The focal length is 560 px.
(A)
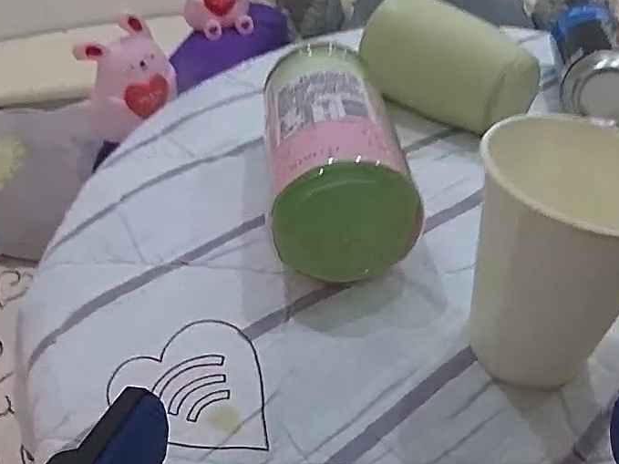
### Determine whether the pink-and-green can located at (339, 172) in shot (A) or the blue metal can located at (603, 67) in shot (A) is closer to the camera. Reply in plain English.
The pink-and-green can, by the look of it.

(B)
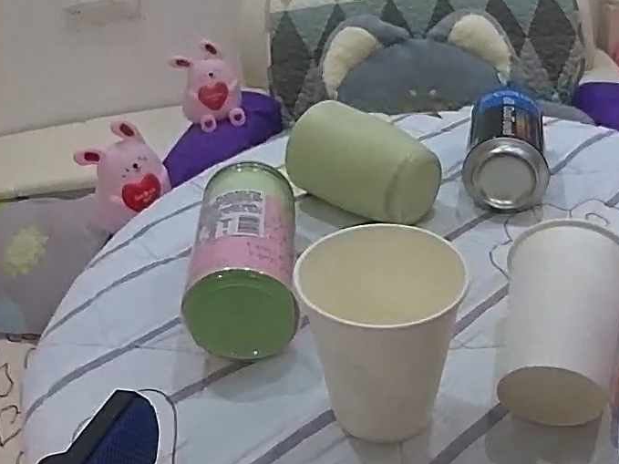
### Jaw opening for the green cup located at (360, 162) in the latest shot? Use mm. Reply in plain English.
Approximately 78mm.

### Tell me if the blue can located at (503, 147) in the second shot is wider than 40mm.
yes

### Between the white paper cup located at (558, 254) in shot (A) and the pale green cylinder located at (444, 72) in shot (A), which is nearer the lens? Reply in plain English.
The white paper cup is closer.

